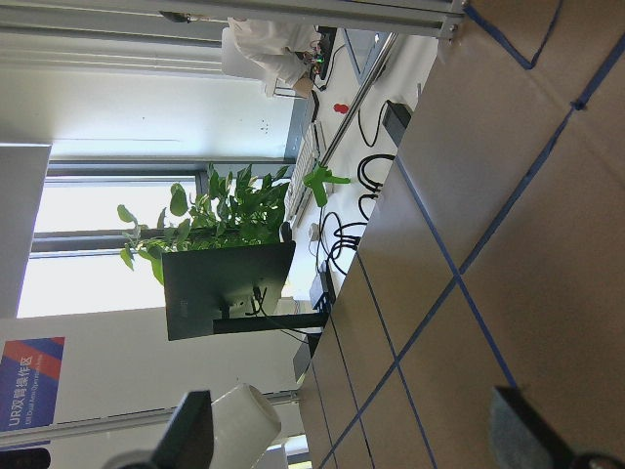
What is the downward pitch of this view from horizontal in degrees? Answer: 17 degrees
